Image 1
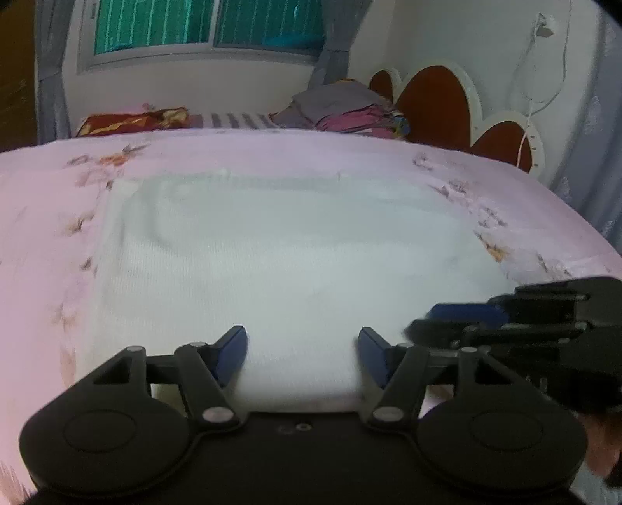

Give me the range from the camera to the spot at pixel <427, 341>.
17.1 centimetres
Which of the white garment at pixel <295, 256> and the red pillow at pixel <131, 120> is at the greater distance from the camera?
The red pillow
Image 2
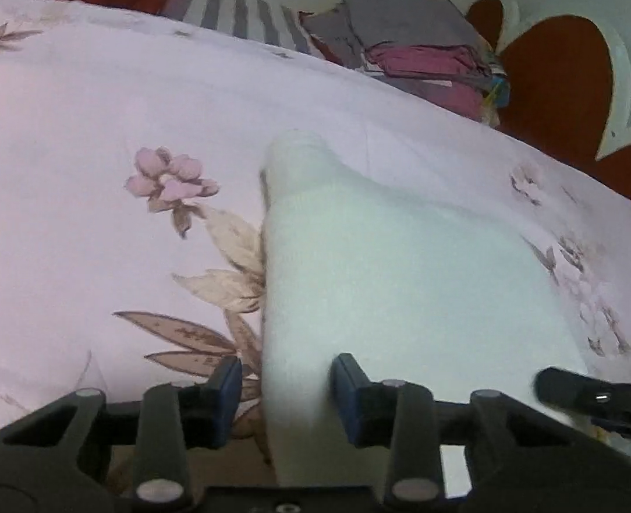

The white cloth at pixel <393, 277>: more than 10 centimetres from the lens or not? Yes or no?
Yes
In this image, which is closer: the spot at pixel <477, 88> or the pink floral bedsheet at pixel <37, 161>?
The pink floral bedsheet at pixel <37, 161>
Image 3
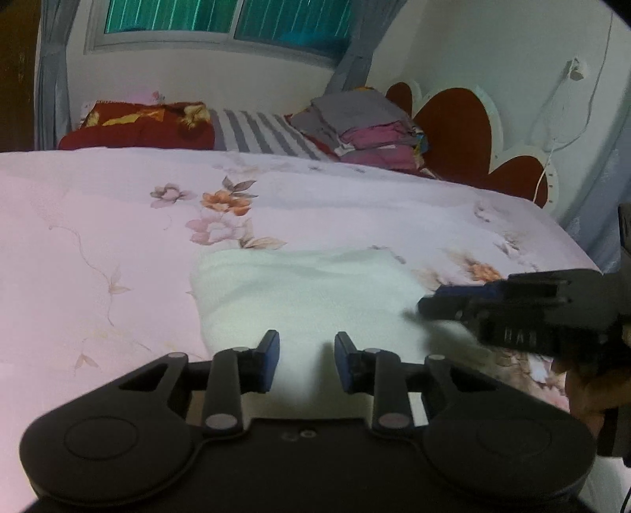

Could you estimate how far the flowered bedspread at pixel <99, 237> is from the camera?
21.6 centimetres
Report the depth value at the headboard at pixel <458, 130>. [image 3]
130.8 centimetres
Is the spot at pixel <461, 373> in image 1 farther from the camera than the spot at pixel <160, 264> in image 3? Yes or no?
No
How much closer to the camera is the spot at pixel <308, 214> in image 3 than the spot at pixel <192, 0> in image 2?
89.2 centimetres
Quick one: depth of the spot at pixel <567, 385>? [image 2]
17.6 centimetres
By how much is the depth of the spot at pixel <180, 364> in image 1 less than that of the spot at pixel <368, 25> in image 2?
120.9 centimetres
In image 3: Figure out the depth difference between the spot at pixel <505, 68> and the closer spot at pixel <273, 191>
65.9 centimetres
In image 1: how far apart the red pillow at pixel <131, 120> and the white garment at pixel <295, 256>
128.6 centimetres
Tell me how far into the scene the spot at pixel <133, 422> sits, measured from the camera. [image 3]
5.3 centimetres
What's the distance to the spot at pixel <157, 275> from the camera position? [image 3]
21.2 centimetres
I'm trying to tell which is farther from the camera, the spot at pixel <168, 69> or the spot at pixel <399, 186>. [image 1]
The spot at pixel <168, 69>
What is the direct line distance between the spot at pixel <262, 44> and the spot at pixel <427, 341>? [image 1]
196.8 centimetres
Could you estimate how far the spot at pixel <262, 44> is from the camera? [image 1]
145.0 centimetres
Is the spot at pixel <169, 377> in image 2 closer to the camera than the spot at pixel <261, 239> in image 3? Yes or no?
Yes
